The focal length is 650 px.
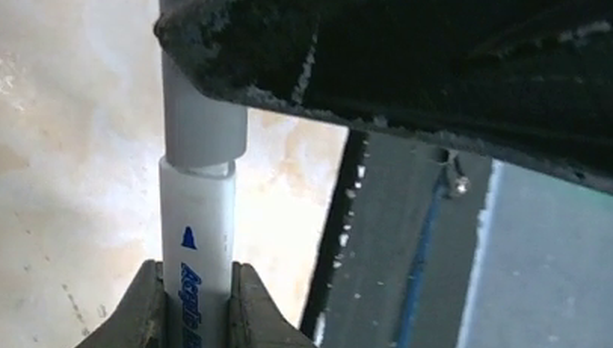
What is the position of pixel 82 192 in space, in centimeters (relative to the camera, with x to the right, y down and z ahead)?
(-6.2, 0.5, 17.4)

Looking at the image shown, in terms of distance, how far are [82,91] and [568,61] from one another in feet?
0.437

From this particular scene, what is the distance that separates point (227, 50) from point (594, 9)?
1.57 inches

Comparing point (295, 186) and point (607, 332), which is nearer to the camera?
point (295, 186)

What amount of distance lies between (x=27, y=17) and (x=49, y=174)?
0.135 ft

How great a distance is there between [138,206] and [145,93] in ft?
0.111

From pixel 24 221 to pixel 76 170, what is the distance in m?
0.020

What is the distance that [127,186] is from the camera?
0.612ft

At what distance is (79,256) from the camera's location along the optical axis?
0.174 m

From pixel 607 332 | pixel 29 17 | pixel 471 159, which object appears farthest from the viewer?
pixel 607 332

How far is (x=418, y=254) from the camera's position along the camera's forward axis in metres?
0.317

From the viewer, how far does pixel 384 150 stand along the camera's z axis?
29.4 cm

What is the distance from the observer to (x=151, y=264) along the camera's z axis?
14.2cm

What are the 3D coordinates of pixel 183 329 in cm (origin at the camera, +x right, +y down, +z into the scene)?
(-2.3, 2.9, 12.0)

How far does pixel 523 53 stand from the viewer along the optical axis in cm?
7.5

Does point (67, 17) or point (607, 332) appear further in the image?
point (607, 332)

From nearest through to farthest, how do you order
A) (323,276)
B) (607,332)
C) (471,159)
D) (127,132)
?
(127,132) < (323,276) < (471,159) < (607,332)

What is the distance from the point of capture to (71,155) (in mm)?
171

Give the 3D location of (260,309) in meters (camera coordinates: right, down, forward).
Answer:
(-0.008, 0.024, 0.113)

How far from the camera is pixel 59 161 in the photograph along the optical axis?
16.8 cm

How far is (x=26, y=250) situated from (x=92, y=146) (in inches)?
1.36

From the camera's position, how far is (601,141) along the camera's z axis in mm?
81
